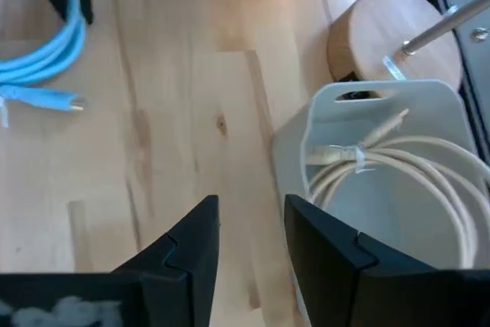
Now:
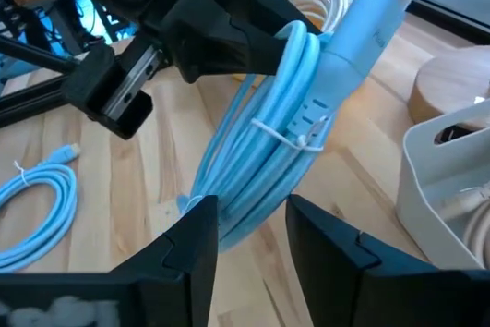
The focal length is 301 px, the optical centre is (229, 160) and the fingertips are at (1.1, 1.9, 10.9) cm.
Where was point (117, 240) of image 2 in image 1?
out of view
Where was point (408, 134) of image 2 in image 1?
[321, 91]
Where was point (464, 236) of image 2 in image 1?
[311, 180]
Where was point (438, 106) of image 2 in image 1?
[354, 50]
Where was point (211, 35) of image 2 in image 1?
out of view
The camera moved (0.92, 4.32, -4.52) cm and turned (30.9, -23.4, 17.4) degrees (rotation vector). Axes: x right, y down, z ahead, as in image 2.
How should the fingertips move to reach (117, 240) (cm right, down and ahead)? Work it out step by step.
In image 1: out of view, so can't triangulate
Estimated depth ≈ 30.0 cm
Right of the camera = (x − centre x) × depth ÷ focal length = (117 − 229) × 30.0 ÷ 301 = -11.2 cm
Down from the camera = (y − centre y) × depth ÷ focal length = (240 − 160) × 30.0 ÷ 301 = 8.0 cm
From the fingertips = (right, down, depth) − fingertips = (-11.2, 8.0, 30.0) − (1.1, 1.9, 10.9) = (-12.3, 6.1, 19.1) cm
Between the fingers? no
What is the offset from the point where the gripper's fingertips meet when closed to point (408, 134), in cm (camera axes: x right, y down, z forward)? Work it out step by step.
In image 1: (321, 91)
Lens distortion: small
Without the rotation = (321, 91) rotated by (-30.9, 23.4, -17.4) degrees = (479, 207)
Shift in y = 207 − 134 = 73 px
Pixels from centre = 207 − 160 = 47 px
Depth = (focal length × move down − pixels from centre × move ahead) ÷ shift = (301 × 4.32 − 47 × (-4.52)) ÷ 73 = (1300.32 − (-212.44)) ÷ 73 = 1512.76 ÷ 73 = 20.7 cm
Right of the camera = (x − centre x) × depth ÷ focal length = (408 − 229) × 20.7 ÷ 301 = 12.3 cm
Down from the camera = (y − centre y) × depth ÷ focal length = (134 − 160) × 20.7 ÷ 301 = -1.8 cm
From the fingertips = (right, down, depth) − fingertips = (12.3, -1.8, 20.7) − (1.1, 1.9, 10.9) = (11.2, -3.7, 9.8) cm
Between the fingers? no
